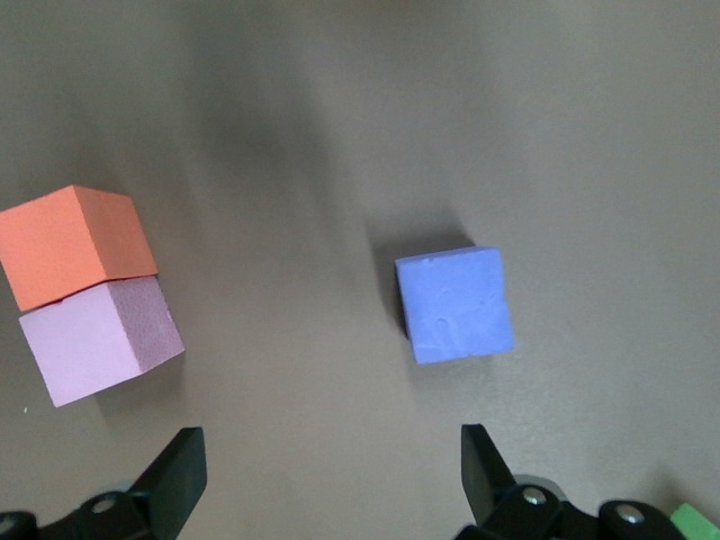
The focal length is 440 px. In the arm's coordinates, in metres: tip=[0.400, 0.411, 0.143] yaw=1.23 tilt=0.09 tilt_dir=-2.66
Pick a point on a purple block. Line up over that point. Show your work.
Purple block: at (92, 341)
Going straight down, the gripper lands at: (359, 343)
Gap right in the image ≈ -0.157 m
Gap up in the image ≈ 0.014 m
Image right, in the arm's axes = (cos(yaw), sin(yaw)) = (cos(1.23), sin(1.23)) = (0.334, 0.942)
Image up, in the arm's axes = (-sin(yaw), cos(yaw)) = (-0.942, 0.334)
Move = gap right · image right + gap up · image up = -0.157 · (0.334, 0.942) + 0.014 · (-0.942, 0.334) = (-0.066, -0.143) m
Target = tip + move = (0.400, 0.411) + (-0.066, -0.143) = (0.334, 0.268) m
Distance to move = √((-0.066)² + (-0.143)²) = 0.157 m
Lined up already (within 0.02 m)? 0.157 ≥ 0.02, so no
